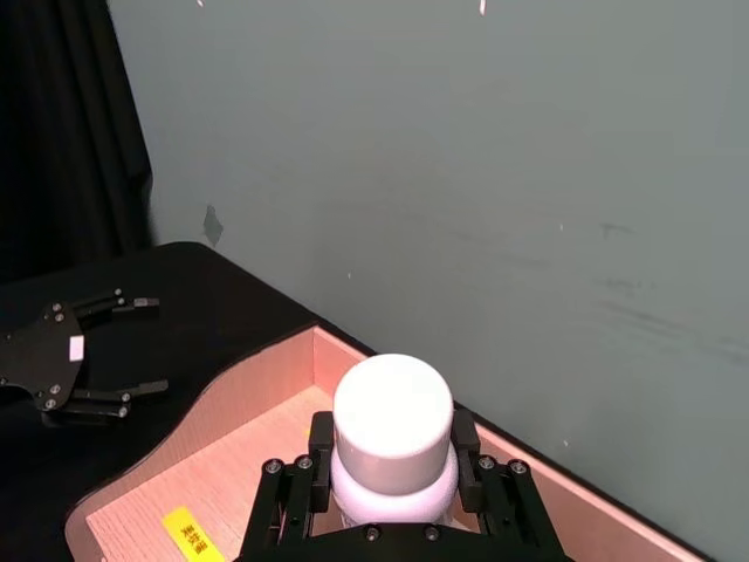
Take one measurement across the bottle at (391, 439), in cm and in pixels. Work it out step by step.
True size ≈ 3.1 cm
Endpoints: (336, 441), (450, 438)
Apparent size = √((450 − 336)² + (441 − 438)²) = 114 px
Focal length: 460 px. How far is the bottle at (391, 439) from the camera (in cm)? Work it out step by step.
Distance from the camera = focal length × true size ÷ apparent size = 460 × 3.1 ÷ 114 = 12.5 cm
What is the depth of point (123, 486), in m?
0.274
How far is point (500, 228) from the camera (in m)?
0.399
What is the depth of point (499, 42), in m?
0.349
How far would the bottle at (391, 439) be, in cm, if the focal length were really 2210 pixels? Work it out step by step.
Distance from the camera = focal length × true size ÷ apparent size = 2210 × 3.1 ÷ 114 = 60.1 cm
